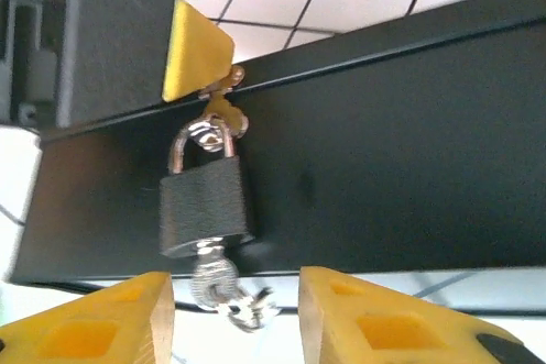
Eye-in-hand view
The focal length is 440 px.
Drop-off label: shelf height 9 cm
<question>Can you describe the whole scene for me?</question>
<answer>A padlock hangs from a metal fitting against a long black surface, with keys dangling from its underside. A yellow piece sits just above the fitting, and two yellow gripper fingers reach in from the bottom. Behind it all is a pale surface crossed by dark lines.</answer>
<question>Please report the left/right offset of the black padlock at (205, 206) from the gripper. Give it in cm.</question>
<answer>0.9 cm left</answer>
<question>Is the point at (401, 117) higher or lower than the gripper's aim point in the wrist camera, and by what distance in cm?</question>
<answer>1.7 cm up</answer>
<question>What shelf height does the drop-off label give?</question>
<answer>9 cm</answer>
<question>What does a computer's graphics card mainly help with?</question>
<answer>Producing images for the screen</answer>
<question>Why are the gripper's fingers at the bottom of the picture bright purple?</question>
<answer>They aren't purple; the gripper's fingers are yellow-orange.</answer>
<question>Suppose you drive the end effector forward by 3.3 cm. Would you still come up short of the black padlock at (205, 206)? Yes or no?</question>
<answer>yes</answer>
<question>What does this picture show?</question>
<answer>A dark padlock with keys in it hangs from a metal fitting on a black surface, with a gripper's yellow fingers in the foreground.</answer>
<question>left or right of the jaws: the point at (401, 117)</question>
<answer>right</answer>
